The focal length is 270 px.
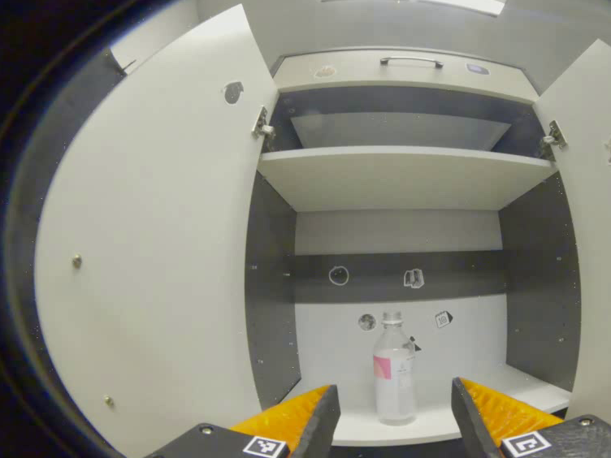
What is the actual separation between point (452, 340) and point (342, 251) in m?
0.34

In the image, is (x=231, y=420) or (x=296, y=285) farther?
(x=296, y=285)

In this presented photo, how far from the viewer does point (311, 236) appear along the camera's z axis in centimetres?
59.7

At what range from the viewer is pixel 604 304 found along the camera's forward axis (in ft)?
0.47

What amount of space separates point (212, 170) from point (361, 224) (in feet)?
1.27

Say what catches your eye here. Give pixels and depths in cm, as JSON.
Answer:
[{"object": "smooth white cabinet shelf", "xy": [435, 425], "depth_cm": 24.4}]

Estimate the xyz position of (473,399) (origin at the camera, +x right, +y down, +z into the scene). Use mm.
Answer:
(81, 104, 87)

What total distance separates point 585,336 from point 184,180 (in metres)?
0.55

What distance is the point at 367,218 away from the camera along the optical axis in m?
0.58

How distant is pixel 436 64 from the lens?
1.208ft

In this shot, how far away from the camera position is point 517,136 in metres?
0.38

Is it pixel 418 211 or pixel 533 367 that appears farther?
pixel 418 211

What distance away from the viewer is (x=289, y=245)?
562mm

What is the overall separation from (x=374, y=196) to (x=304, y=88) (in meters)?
0.28

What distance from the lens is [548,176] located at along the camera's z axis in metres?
0.31

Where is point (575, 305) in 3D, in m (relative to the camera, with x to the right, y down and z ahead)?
(0.391, 0.125, 0.210)

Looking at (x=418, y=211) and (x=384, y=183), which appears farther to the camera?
(x=418, y=211)

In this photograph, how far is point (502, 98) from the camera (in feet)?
1.08
